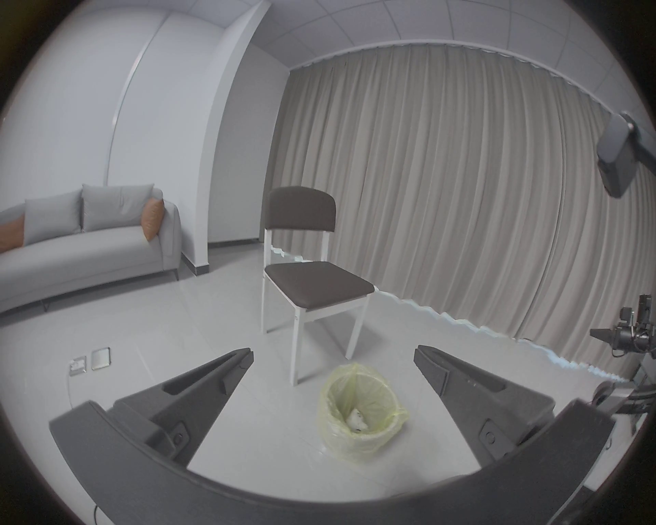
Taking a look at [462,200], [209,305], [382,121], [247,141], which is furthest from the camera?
[247,141]

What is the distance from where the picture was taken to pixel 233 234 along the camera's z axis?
2.351 m

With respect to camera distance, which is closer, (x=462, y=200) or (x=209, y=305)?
(x=209, y=305)

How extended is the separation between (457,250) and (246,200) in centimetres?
265.1

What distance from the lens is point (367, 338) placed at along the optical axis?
1.068m

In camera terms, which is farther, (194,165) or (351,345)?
(194,165)

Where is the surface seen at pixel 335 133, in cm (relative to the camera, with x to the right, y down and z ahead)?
(8.6, -154.3, 181.0)

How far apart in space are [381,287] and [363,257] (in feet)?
1.207

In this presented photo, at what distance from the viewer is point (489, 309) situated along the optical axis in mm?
1210

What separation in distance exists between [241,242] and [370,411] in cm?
261.2

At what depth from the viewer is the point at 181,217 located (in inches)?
53.57

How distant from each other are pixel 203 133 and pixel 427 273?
2.302 metres

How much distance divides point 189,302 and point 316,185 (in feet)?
5.760

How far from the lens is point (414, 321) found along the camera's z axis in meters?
1.337

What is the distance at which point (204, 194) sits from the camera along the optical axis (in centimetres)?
122.7

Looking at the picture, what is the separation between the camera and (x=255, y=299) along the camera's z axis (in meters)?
1.255

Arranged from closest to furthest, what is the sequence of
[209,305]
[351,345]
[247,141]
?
[351,345]
[209,305]
[247,141]

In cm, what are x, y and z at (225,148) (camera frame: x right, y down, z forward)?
(-131.4, -147.5, 181.7)

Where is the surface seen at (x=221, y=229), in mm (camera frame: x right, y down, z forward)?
(-1463, -465, 2180)

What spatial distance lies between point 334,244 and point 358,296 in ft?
4.410

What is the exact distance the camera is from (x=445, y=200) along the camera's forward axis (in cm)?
134.6

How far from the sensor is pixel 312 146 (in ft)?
6.400
